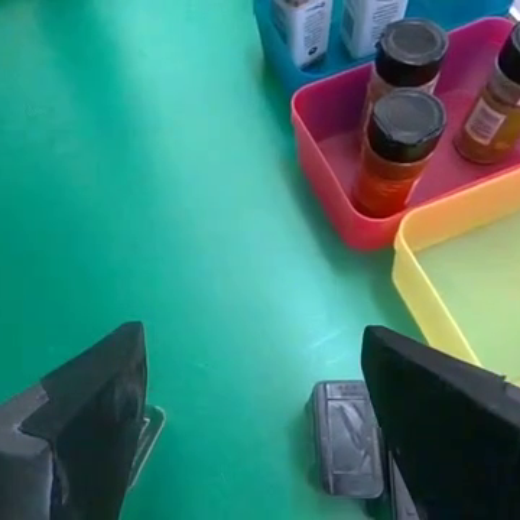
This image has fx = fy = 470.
Q1. distance from fingertips to the black box near (341, 432)?
A) 6.3 in
B) 12.9 in
C) 9.0 in
A1. A)

